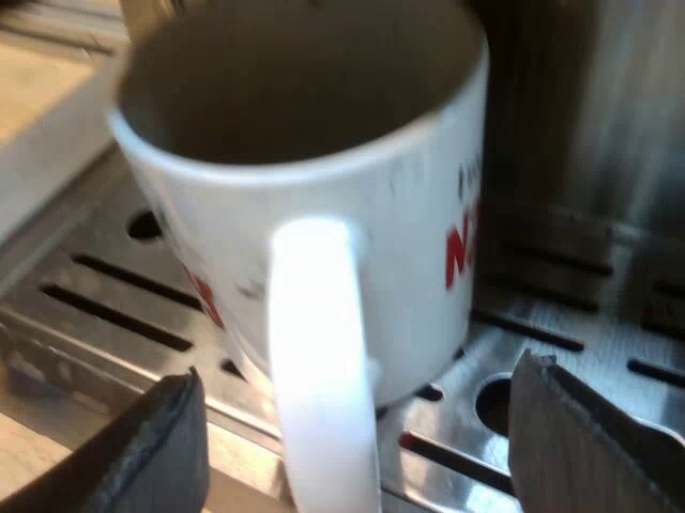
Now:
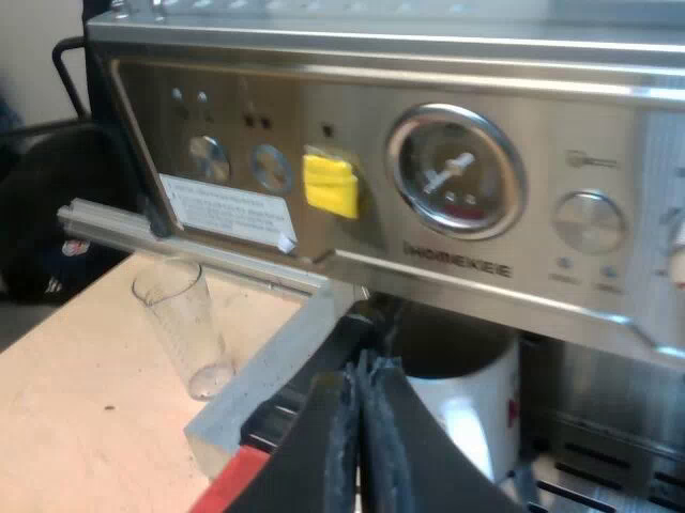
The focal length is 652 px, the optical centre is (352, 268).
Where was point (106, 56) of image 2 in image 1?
out of view
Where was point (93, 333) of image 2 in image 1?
out of view
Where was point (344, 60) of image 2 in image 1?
out of view
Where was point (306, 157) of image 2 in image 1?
out of view
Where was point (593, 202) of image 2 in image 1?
out of view
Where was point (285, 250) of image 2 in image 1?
out of view
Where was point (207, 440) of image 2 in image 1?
out of view
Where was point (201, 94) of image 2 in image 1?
out of view
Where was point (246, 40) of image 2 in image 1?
out of view
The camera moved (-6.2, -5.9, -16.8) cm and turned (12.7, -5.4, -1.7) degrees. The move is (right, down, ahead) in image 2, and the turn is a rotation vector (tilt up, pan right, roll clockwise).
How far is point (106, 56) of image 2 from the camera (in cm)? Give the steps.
Same point in image 1: out of view, so can't triangulate
Depth ≈ 26.0 cm
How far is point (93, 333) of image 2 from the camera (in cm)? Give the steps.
Same point in image 1: out of view, so can't triangulate
Depth ≈ 65.2 cm
